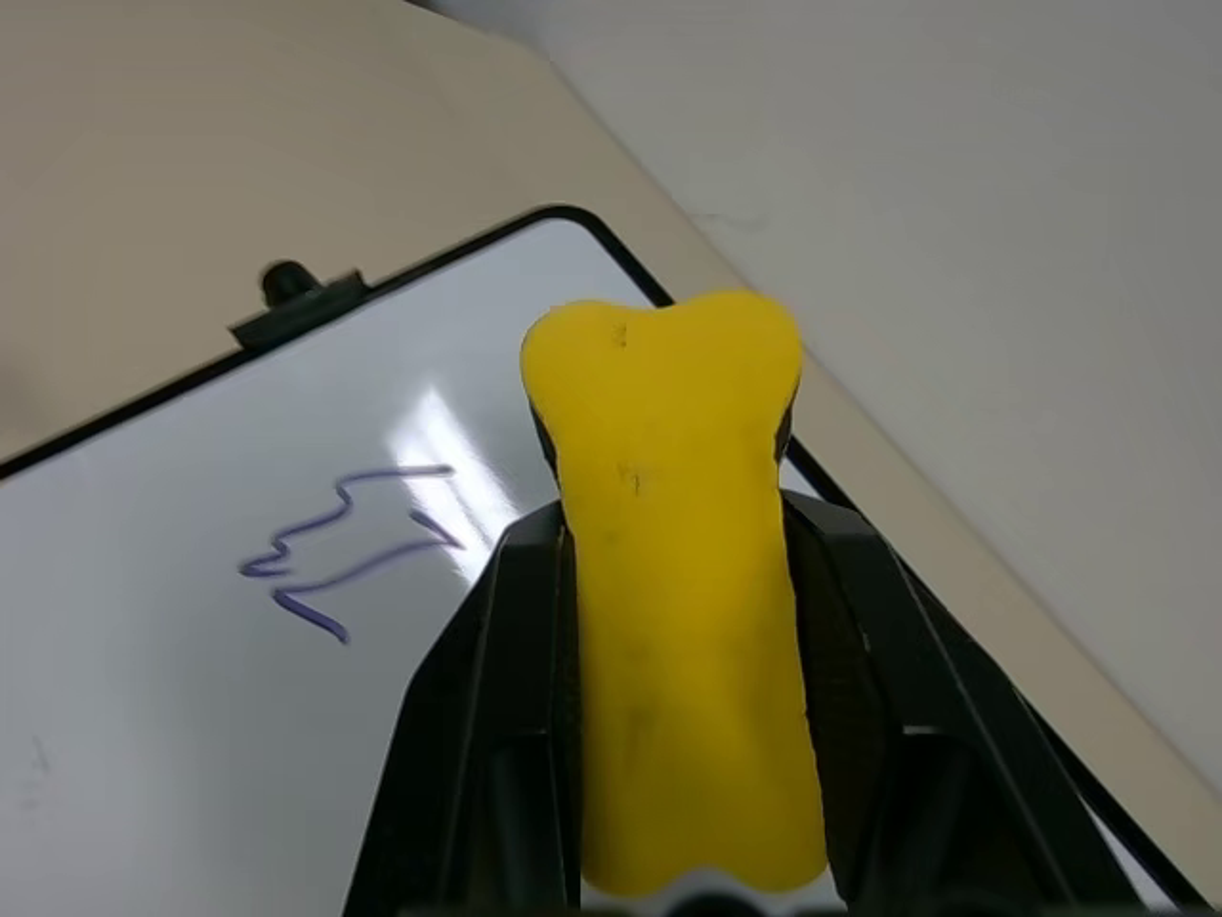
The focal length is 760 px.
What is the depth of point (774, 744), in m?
0.076
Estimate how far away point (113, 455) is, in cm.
16.4
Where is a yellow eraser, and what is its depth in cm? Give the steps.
Pixel: (673, 595)
Edges: (658, 310), (688, 871)
Span in the image = sqrt((688 - 658)**2 + (871 - 310)**2) = 562 px
Real span ~ 6.4 cm
Distance = focal length * real span / span in the image = 760 * 6.4 / 562 = 8.7 cm
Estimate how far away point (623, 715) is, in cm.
7.7
